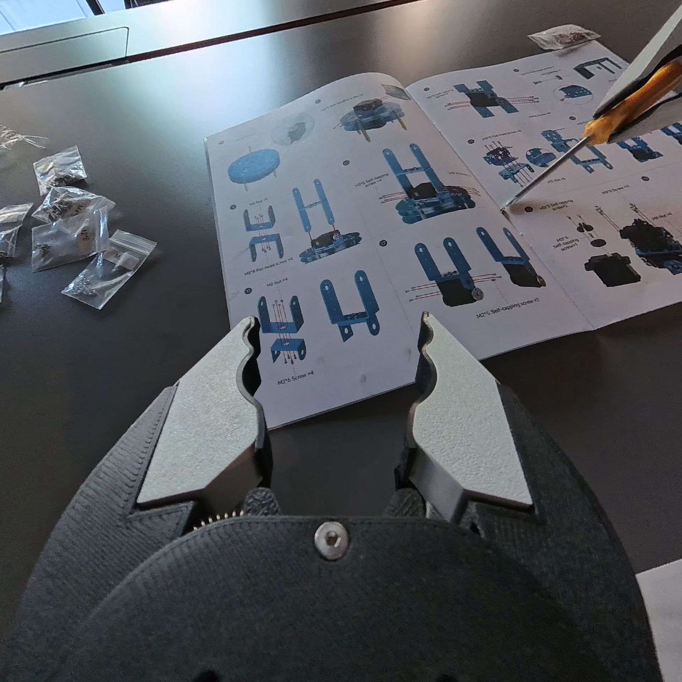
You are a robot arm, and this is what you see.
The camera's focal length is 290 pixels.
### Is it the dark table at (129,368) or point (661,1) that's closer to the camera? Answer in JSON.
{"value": "dark table at (129,368)"}

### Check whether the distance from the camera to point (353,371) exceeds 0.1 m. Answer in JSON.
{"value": true}

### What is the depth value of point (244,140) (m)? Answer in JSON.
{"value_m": 0.26}

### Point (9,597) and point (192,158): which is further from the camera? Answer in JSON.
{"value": "point (192,158)"}

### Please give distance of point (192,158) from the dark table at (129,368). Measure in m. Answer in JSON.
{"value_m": 0.20}

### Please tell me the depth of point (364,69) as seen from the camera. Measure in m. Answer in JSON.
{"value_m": 0.31}

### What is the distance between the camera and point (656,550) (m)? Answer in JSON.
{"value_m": 0.12}

